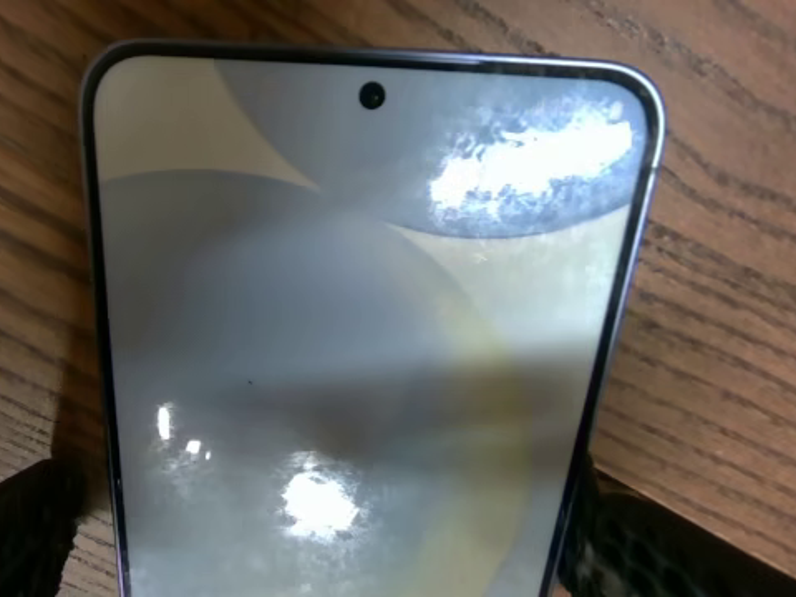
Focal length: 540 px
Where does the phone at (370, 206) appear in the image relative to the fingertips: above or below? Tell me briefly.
The phone at (370, 206) appears above the fingertips in the image.
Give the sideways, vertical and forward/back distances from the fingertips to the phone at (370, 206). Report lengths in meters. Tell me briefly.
Looks like 0.008 m right, 0.050 m up and 0.004 m forward.
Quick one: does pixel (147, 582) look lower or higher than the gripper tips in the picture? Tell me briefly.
In the picture, pixel (147, 582) appears lower than the gripper tips.
